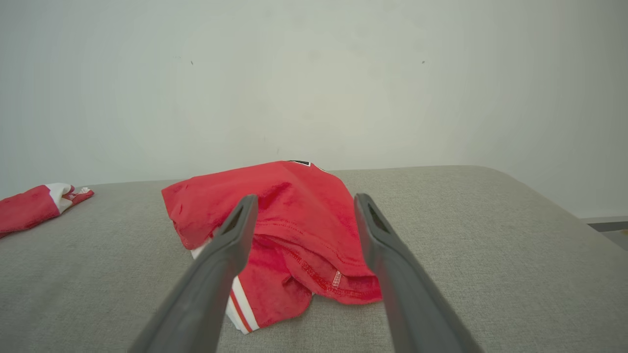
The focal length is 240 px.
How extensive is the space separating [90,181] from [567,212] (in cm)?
118.4

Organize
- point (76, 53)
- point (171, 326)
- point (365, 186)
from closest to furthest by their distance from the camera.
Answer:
point (171, 326) < point (365, 186) < point (76, 53)

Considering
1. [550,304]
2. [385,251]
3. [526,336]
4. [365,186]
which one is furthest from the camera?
[365,186]

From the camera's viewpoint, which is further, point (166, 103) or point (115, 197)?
point (166, 103)

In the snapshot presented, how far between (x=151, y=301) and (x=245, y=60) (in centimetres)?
54.9

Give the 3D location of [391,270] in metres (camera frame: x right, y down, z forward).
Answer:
(0.024, 0.029, 0.073)

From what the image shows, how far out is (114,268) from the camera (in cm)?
28.1

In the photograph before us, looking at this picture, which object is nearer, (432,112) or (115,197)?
(115,197)

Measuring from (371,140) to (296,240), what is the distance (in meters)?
0.497

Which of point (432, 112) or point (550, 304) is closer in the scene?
point (550, 304)

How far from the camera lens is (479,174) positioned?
0.469 metres

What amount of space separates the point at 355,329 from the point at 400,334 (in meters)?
0.173

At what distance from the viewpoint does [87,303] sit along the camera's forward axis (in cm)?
24.3

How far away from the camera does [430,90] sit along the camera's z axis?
1.993 ft

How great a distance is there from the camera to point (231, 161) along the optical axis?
70.6 centimetres

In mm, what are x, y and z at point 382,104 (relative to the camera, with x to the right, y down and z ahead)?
(184, -186, 627)

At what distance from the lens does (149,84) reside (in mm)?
629

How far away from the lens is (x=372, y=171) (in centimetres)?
49.1

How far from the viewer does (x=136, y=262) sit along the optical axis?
0.943 ft

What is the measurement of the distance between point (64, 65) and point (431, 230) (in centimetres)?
96.6

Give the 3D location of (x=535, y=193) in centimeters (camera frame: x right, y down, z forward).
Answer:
(38.3, 3.1, 40.1)

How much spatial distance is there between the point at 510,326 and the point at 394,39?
0.588 m

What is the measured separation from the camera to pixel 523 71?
1.896 ft
